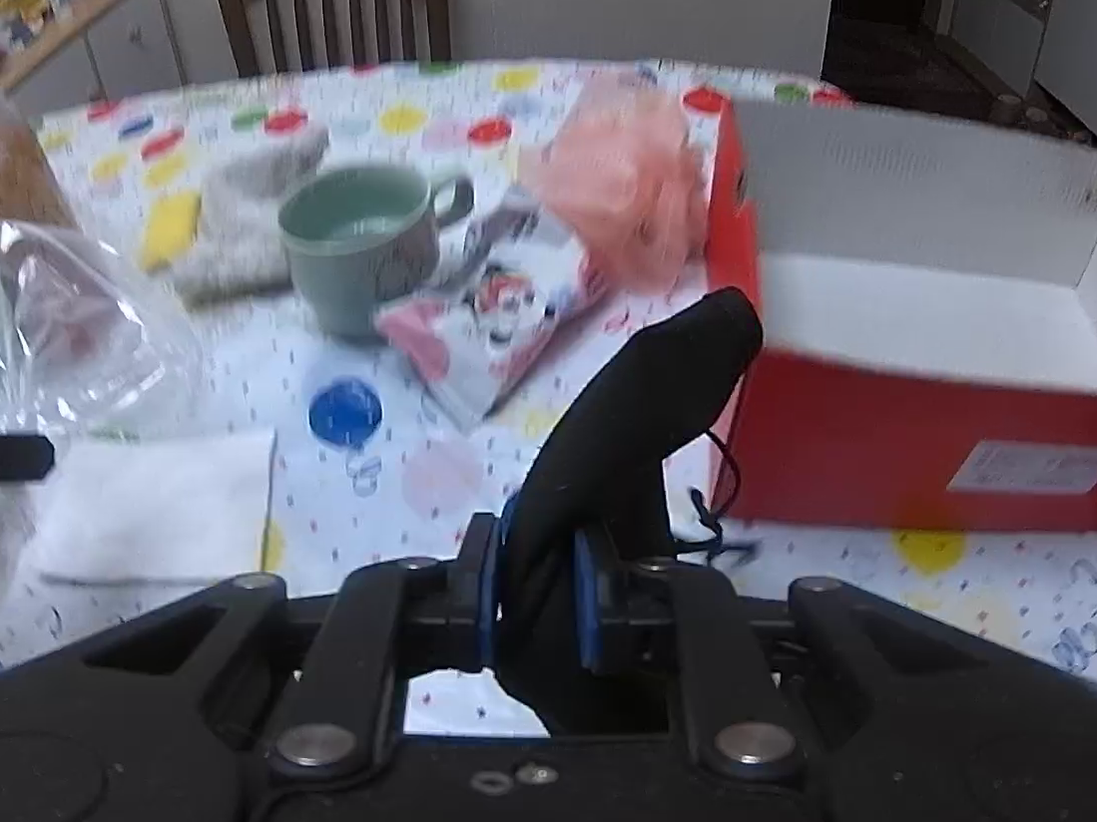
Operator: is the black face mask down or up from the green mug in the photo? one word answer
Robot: down
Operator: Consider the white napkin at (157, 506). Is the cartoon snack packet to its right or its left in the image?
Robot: right
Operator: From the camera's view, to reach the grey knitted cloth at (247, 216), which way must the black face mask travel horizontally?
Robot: left
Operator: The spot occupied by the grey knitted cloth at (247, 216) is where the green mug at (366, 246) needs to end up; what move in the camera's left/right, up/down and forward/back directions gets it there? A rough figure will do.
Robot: left by 10 cm, up by 4 cm, forward by 9 cm
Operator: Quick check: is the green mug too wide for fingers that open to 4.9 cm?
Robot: yes
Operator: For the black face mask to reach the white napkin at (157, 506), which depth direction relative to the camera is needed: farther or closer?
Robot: farther
